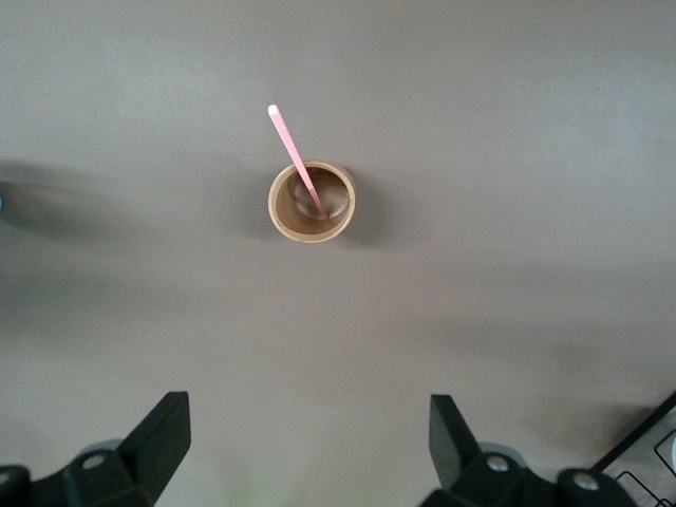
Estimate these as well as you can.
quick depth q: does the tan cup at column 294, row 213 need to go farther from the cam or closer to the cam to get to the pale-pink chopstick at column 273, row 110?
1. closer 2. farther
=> 1
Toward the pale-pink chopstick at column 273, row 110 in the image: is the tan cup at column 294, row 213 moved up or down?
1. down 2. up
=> 2
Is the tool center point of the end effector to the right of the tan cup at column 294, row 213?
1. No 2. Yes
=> 2
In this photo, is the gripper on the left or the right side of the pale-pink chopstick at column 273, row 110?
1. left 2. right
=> 2
